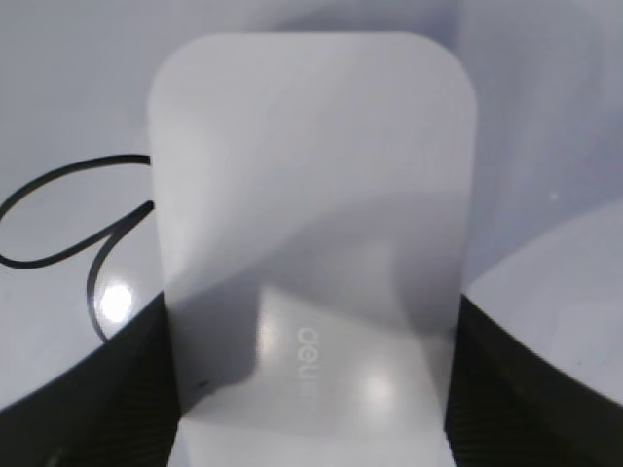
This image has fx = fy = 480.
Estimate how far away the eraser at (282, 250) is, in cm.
9.5
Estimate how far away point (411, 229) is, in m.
0.09
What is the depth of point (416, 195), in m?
0.09
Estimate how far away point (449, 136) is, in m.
0.09
